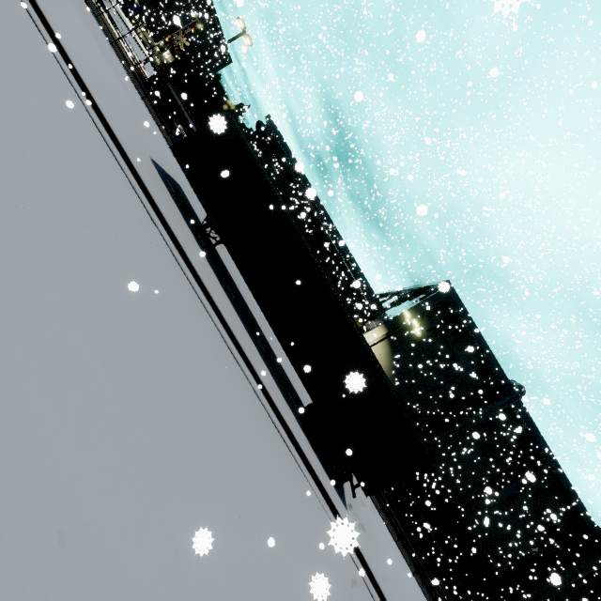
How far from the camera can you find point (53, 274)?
13.6 ft

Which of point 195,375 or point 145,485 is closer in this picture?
point 145,485

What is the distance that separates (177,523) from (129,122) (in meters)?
13.8

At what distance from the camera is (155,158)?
12797 millimetres

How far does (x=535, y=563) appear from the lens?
27203 mm

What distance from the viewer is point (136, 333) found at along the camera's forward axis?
5223 millimetres

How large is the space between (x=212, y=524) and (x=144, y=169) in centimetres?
1053

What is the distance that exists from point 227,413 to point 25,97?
779 cm

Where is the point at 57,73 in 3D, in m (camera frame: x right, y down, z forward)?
(-6.78, -6.34, 8.40)

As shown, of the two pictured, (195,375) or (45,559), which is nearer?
(45,559)

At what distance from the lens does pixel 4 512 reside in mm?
2342

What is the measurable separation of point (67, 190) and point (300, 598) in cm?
876

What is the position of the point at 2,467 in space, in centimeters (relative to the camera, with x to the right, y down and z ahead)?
(-247, 138, 249)

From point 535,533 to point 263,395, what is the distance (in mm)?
38228

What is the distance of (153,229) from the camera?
877 centimetres

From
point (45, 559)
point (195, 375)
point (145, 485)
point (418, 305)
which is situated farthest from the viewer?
point (418, 305)

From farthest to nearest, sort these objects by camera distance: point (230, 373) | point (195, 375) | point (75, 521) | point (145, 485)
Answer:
point (230, 373) → point (195, 375) → point (145, 485) → point (75, 521)

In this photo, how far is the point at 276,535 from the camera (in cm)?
593

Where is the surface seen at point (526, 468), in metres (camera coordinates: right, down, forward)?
(22.69, 16.84, 30.19)

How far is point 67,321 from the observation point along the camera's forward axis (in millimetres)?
3939

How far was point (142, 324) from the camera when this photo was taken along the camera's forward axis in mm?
5551

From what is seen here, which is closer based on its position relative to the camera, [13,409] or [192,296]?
[13,409]

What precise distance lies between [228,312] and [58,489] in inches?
306
